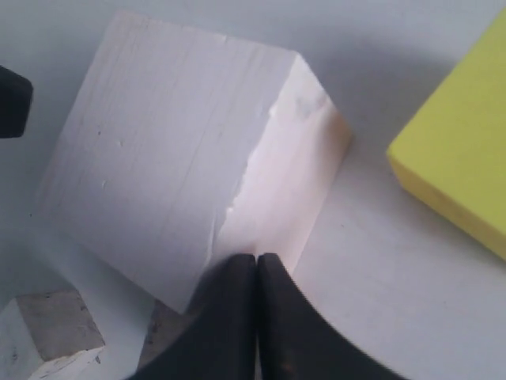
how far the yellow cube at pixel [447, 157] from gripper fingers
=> The gap is 6.6 centimeters.
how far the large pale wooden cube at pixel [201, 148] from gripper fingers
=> The gap is 4.5 centimeters.
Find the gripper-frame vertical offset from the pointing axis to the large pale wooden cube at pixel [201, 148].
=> Move the gripper 4.0 centimeters up.
